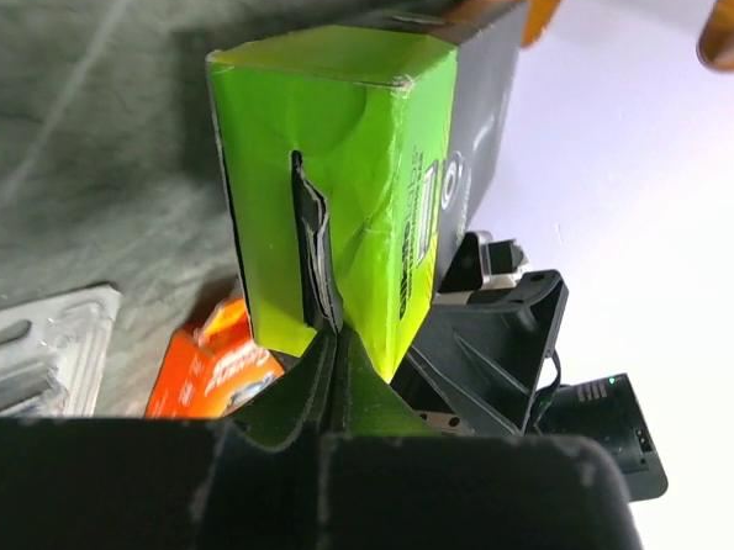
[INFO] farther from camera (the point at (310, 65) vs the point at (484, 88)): the point at (484, 88)
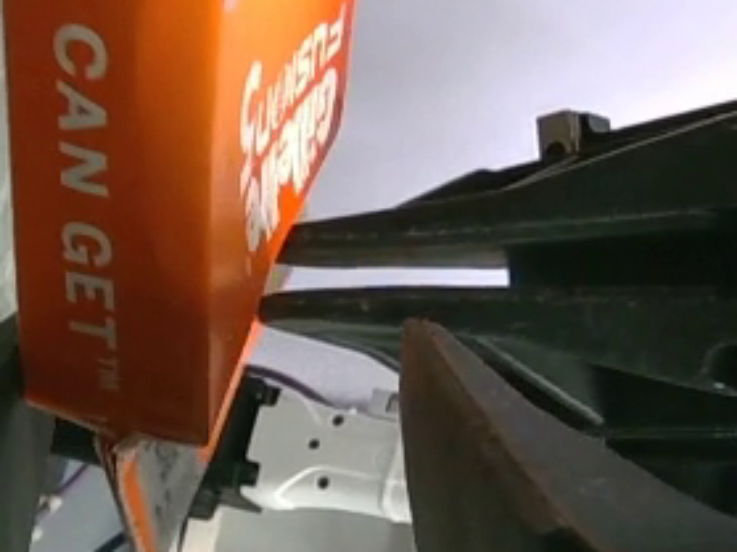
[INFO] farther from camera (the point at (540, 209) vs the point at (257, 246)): the point at (540, 209)
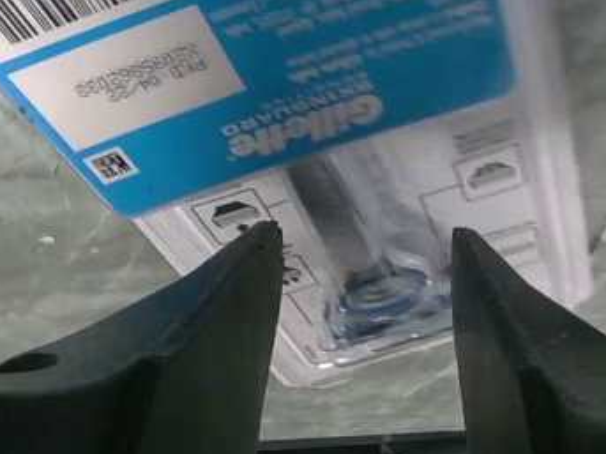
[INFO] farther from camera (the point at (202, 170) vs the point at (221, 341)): the point at (202, 170)
